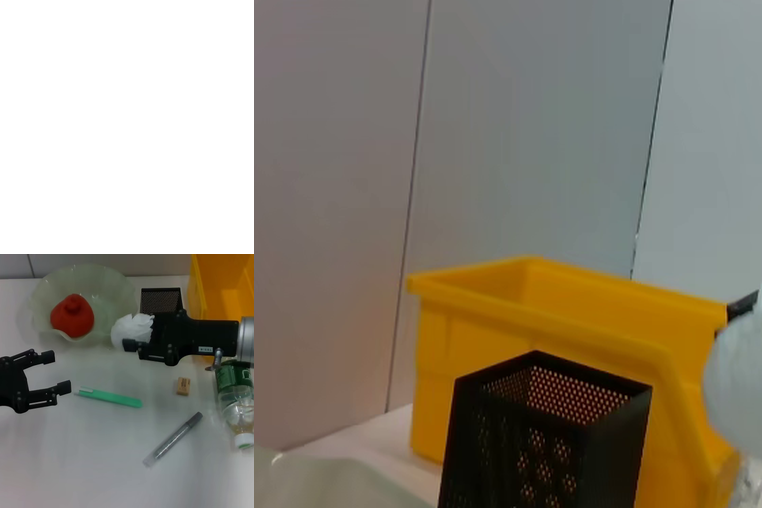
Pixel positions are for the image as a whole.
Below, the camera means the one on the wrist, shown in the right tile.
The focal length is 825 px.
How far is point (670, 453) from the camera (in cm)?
45.2
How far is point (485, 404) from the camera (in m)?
0.371
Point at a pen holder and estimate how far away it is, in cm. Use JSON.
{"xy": [542, 461], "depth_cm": 36.0}
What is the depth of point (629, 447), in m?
0.398
